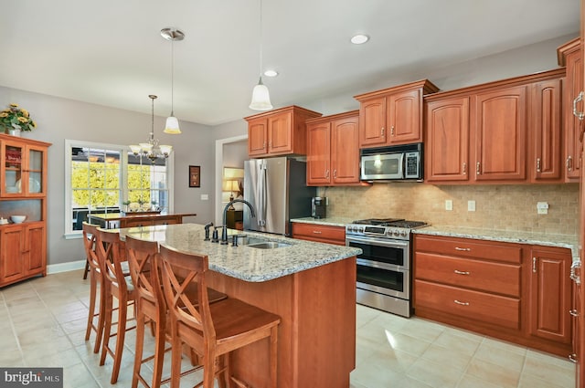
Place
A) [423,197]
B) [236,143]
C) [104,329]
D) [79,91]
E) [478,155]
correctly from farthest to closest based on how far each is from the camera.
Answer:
[236,143]
[79,91]
[423,197]
[478,155]
[104,329]

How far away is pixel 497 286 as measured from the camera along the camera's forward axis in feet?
8.75

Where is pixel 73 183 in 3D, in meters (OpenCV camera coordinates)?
(-3.50, -0.16, 4.96)

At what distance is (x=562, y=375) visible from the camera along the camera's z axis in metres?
2.17

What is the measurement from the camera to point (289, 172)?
13.8 ft

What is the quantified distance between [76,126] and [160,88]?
1.74m

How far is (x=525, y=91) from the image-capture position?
2746 mm

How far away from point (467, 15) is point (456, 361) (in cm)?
271

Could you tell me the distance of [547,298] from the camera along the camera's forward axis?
2.44 metres

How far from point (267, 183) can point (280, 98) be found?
1413 millimetres

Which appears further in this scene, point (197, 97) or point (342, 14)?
point (197, 97)

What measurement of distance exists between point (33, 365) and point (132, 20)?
279 centimetres

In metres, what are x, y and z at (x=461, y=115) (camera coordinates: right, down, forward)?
(1.67, -0.78, 3.08)

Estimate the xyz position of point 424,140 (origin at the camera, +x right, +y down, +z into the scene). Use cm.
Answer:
(141, -58, 332)

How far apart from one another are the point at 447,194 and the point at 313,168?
1.72 meters

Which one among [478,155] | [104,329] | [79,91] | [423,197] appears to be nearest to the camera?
[104,329]

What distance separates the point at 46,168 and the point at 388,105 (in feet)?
15.6

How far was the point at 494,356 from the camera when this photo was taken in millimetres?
2430

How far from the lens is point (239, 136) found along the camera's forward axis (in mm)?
6039

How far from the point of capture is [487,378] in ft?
7.01

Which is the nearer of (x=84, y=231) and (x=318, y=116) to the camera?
(x=84, y=231)

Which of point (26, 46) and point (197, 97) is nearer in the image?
point (26, 46)

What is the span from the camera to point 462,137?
10.1ft
